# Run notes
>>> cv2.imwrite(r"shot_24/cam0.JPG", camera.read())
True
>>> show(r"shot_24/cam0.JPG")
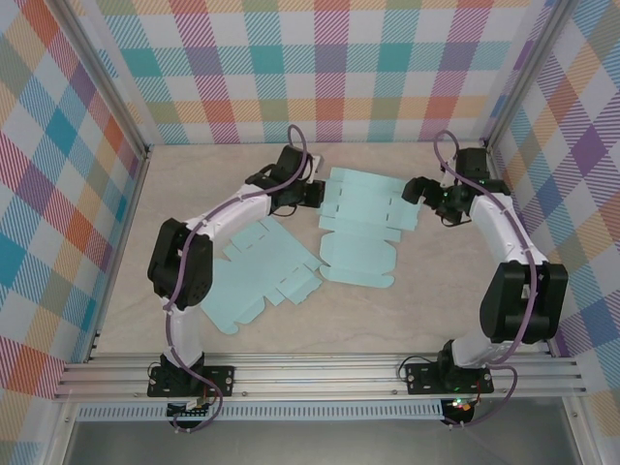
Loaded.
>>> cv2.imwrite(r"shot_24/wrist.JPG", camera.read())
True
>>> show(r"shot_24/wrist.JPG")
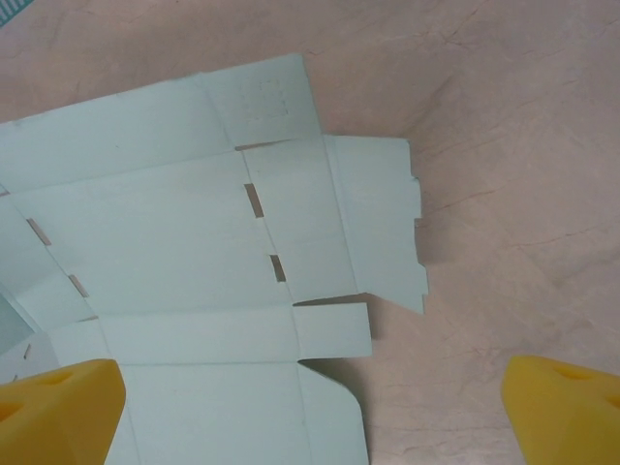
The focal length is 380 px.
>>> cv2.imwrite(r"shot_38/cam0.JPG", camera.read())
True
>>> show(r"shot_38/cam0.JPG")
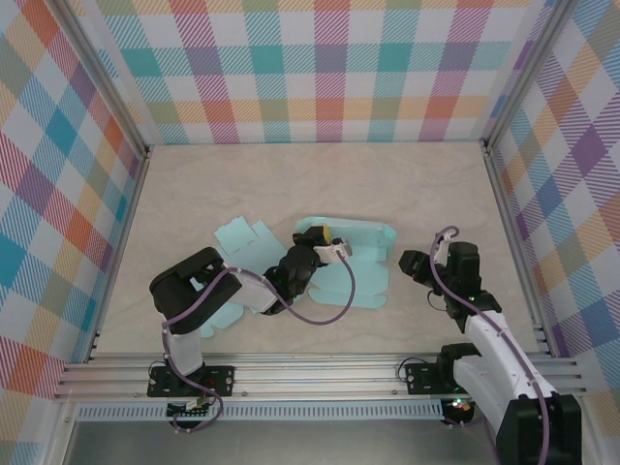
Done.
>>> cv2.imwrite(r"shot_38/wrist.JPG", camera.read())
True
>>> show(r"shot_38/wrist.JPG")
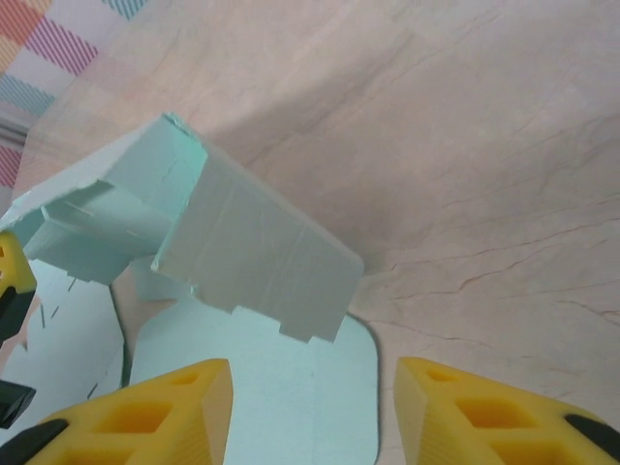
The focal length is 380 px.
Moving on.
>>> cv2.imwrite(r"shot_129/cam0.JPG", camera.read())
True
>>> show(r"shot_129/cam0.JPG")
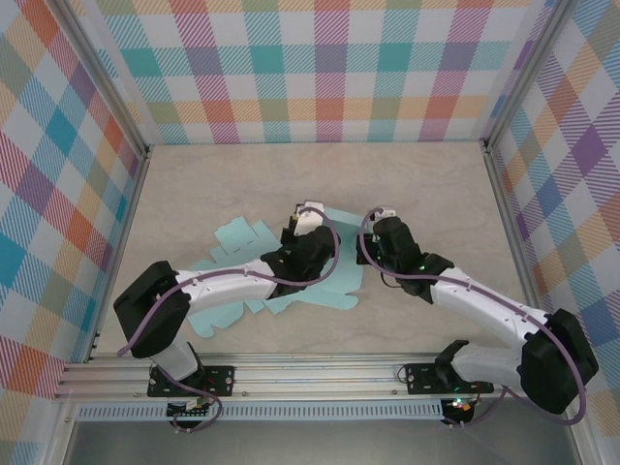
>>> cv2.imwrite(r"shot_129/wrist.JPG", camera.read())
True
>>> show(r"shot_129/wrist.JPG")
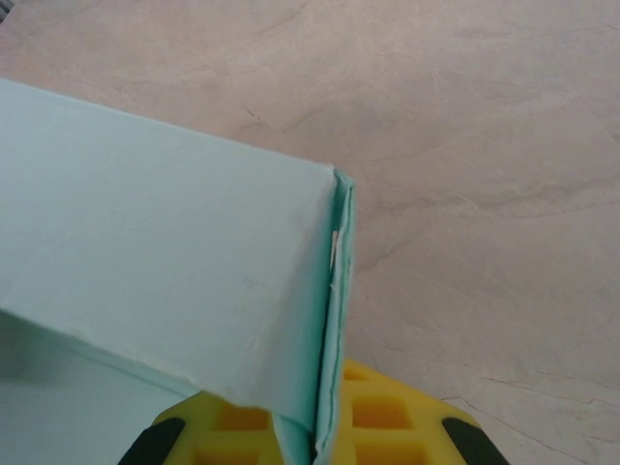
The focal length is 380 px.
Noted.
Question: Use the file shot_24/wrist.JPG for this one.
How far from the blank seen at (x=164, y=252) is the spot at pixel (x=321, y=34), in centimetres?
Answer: 17.8 centimeters

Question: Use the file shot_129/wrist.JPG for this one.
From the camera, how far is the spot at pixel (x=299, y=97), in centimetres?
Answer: 33.1 centimeters

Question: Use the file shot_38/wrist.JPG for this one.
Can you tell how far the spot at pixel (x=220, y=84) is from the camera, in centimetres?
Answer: 34.7 centimeters

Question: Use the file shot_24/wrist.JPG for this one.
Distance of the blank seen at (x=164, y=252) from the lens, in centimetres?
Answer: 22.8 centimeters

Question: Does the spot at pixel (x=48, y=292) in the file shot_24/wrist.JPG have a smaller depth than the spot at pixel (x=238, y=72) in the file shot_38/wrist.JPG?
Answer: Yes

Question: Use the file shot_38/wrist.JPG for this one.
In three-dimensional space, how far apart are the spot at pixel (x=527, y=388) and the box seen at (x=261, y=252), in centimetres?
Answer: 11.5 centimeters

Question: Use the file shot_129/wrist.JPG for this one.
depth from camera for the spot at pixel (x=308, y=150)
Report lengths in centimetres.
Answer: 30.4 centimeters

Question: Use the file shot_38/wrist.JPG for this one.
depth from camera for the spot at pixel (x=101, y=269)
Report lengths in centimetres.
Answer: 31.7 centimeters

